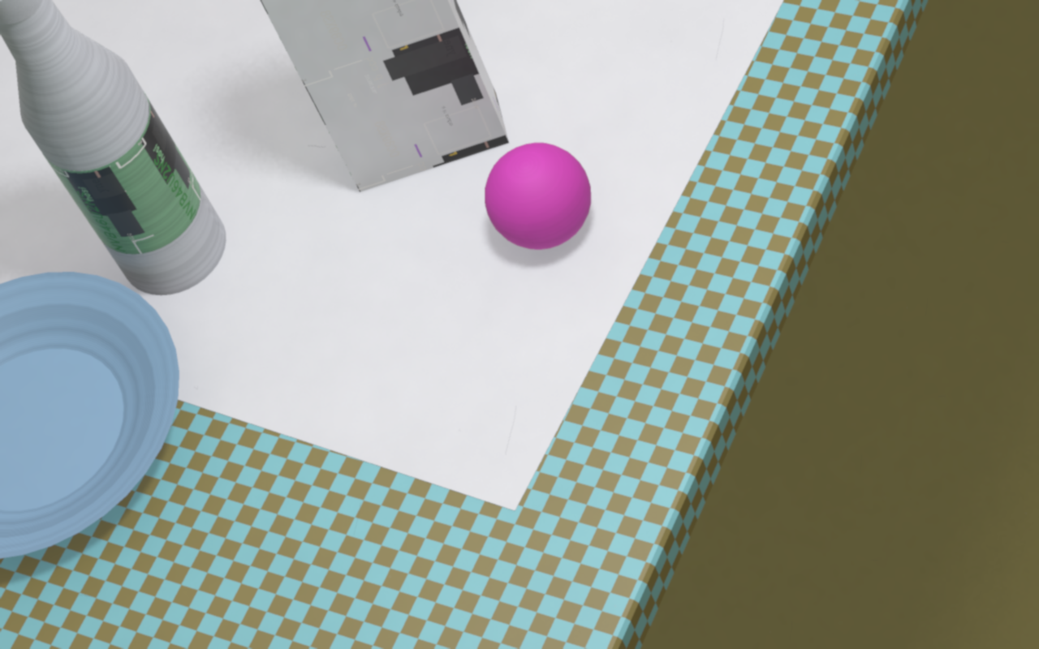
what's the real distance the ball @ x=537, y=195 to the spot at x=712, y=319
The segment joining the ball @ x=537, y=195 and the spot at x=712, y=319 has a length of 0.1 m.
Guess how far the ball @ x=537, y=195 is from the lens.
The camera sees the ball @ x=537, y=195 at a depth of 1.3 m.
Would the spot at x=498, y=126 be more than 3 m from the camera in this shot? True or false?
False.
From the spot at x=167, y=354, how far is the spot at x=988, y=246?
A string stretched from the spot at x=167, y=354 to the spot at x=988, y=246 would measure 1.1 m.
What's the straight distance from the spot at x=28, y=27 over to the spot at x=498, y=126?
The segment joining the spot at x=28, y=27 and the spot at x=498, y=126 has a length of 0.3 m.
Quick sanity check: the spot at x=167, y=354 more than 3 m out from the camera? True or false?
False.
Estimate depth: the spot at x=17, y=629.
The distance between the camera and the spot at x=17, y=629 comes out to 1.3 m.
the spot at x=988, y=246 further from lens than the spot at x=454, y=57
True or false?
True.
